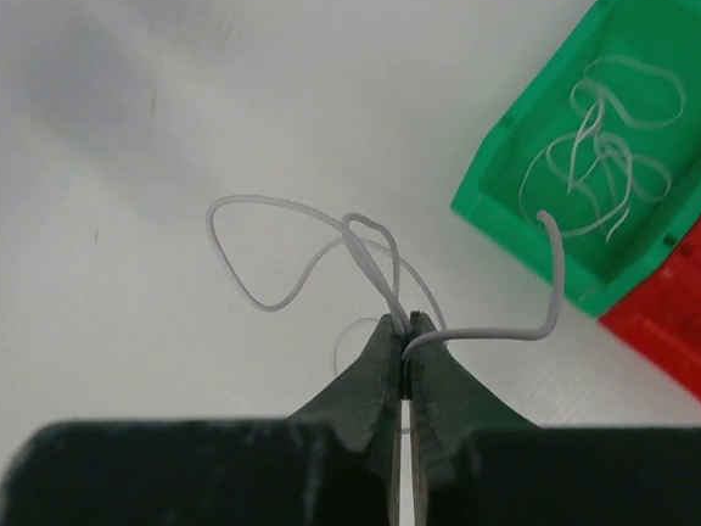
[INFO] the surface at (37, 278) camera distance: 47.9 cm.
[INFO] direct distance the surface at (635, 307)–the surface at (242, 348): 28.5 cm.
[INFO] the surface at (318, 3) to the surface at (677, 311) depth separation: 9.8 cm.
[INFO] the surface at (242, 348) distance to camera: 42.1 cm.
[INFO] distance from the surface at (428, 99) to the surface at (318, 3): 12.4 cm.
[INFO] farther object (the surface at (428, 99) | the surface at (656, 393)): The surface at (428, 99).
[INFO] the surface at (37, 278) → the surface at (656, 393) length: 50.0 cm.
